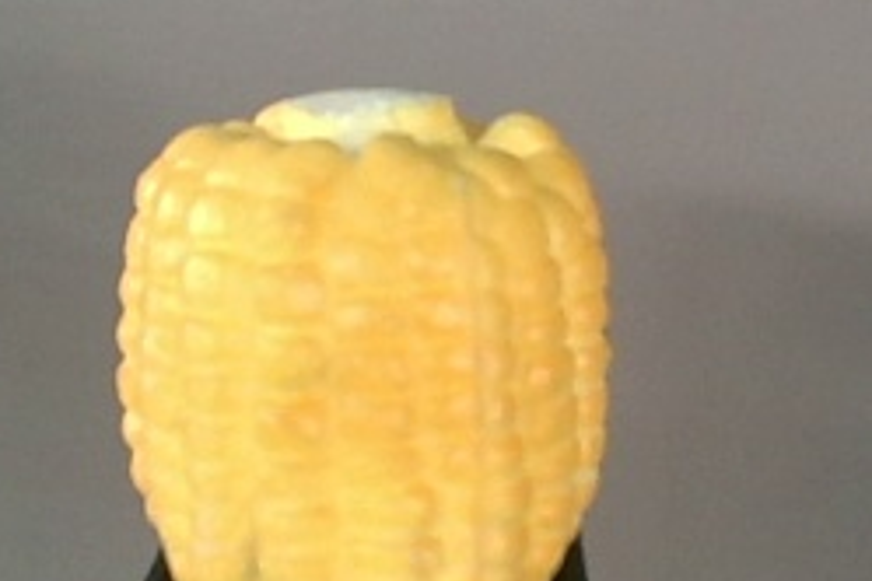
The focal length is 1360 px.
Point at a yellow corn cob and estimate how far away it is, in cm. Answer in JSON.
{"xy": [362, 383], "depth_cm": 12.3}
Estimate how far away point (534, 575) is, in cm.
13.0
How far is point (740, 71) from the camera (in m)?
0.341
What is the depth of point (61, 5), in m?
0.368
